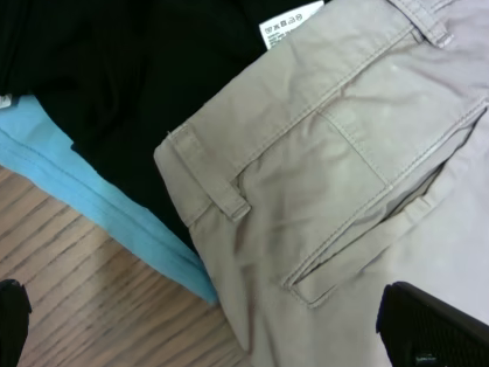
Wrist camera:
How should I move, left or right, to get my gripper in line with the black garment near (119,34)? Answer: Left
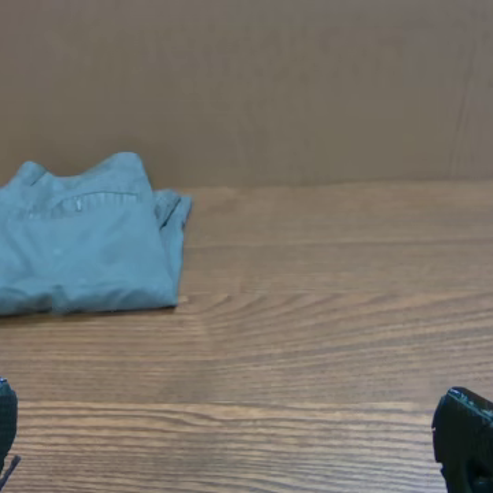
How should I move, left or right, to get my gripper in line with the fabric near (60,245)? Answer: Left
